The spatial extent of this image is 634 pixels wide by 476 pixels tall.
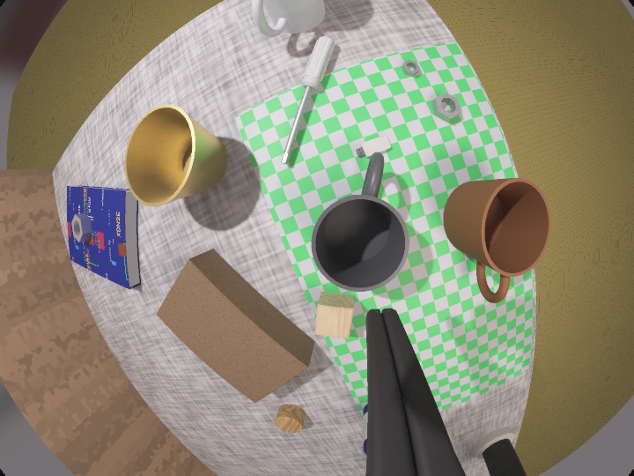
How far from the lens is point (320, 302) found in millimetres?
229

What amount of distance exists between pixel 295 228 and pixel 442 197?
15.5 cm

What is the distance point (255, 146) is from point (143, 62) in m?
0.266

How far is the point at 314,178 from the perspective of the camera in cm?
23.7

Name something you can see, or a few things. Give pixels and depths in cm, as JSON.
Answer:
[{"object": "plug", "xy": [373, 146], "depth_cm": 22.0}, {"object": "cup", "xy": [170, 157], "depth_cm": 22.9}, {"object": "box", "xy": [234, 327], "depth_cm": 22.4}, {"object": "screwdriver", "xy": [310, 84], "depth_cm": 20.5}, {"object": "block", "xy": [335, 315], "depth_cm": 22.3}, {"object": "mug", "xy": [361, 237], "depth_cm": 23.8}]

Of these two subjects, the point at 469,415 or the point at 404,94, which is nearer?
the point at 404,94

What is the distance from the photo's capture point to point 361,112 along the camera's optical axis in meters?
0.219

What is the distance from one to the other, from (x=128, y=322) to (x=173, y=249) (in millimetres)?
201

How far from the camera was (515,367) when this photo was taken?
0.243 meters

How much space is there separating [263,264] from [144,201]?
5.55 inches

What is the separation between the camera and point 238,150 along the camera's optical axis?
24.3cm

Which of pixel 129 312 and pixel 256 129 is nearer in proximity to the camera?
pixel 256 129

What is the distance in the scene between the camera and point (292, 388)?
290mm

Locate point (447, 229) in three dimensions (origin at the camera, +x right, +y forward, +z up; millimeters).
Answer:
(130, 219, 8)

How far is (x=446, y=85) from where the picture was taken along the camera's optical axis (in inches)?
7.90

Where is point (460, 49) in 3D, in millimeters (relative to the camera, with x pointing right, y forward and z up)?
(165, 187, 217)

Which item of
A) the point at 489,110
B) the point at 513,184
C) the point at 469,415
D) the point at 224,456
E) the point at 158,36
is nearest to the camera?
the point at 513,184

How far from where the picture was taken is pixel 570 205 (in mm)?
755
